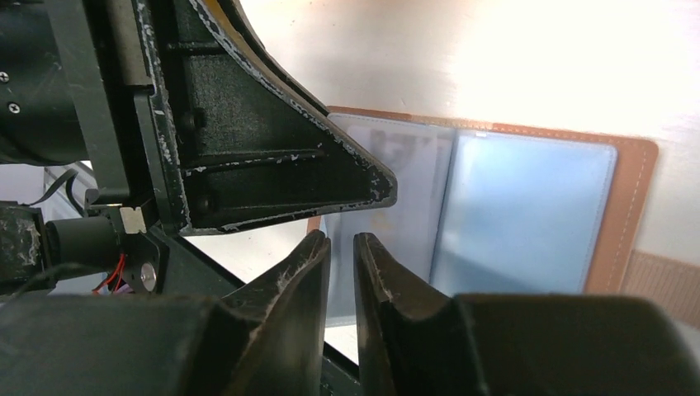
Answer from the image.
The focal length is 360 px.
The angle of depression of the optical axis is 54 deg.
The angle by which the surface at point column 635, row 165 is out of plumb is 88 deg.
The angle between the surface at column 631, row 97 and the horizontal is 0 deg.
